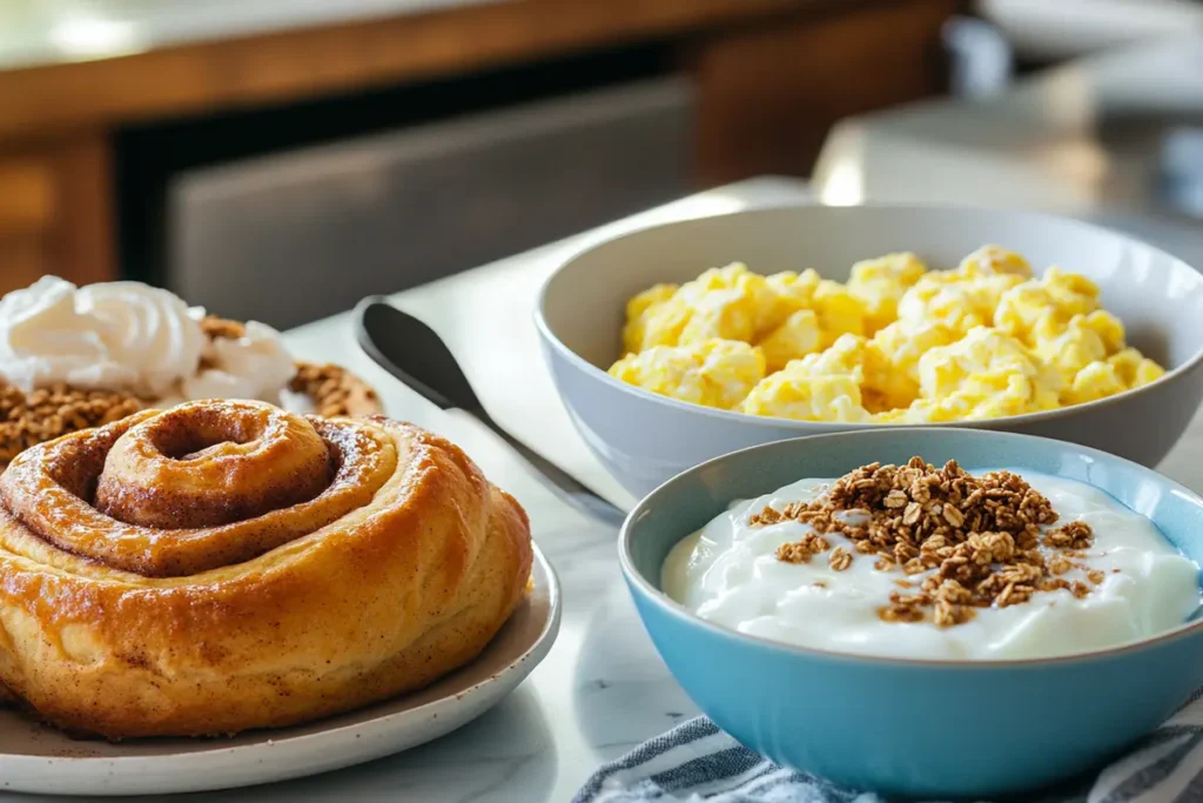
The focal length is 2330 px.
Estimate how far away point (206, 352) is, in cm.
67.0
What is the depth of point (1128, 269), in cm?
68.4
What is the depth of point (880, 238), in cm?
73.3
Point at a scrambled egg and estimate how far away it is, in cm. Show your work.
Pixel: (885, 342)
Endpoints: (624, 342), (1163, 370)
Size in pixels = √((1163 - 624)² + (370 - 342)²) = 540 px
Physical size ≈ 14.7 cm
Distance = focal length · physical size / size in pixels = 2330 · 14.7 / 540 = 63.4 cm
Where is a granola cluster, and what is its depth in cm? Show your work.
Pixel: (942, 537)
Endpoints: (752, 515), (1101, 573)
Size in pixels = √((1101 - 752)² + (573 - 515)²) = 354 px
Physical size ≈ 7.7 cm
Distance = focal length · physical size / size in pixels = 2330 · 7.7 / 354 = 50.7 cm
